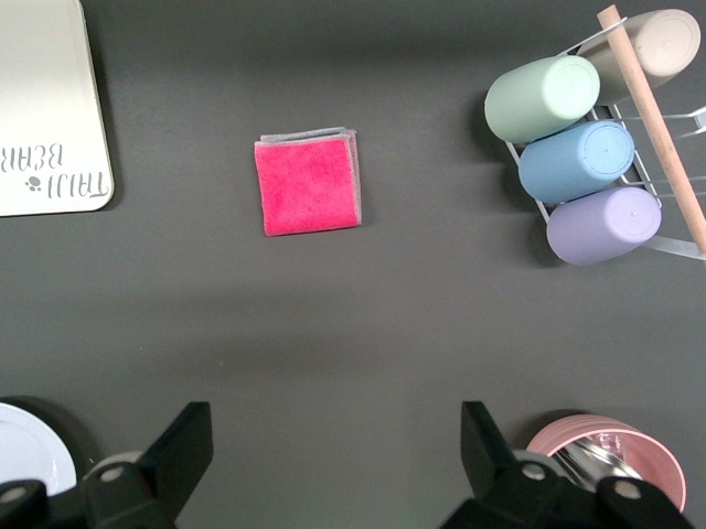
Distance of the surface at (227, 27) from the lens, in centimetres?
50.4 centimetres
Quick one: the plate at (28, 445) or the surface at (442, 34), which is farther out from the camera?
the plate at (28, 445)
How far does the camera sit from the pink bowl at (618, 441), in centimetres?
54.6 centimetres
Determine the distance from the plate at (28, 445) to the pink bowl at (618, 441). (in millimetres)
802 millimetres
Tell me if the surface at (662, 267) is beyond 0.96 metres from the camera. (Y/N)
N
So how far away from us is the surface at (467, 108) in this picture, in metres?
0.515 metres
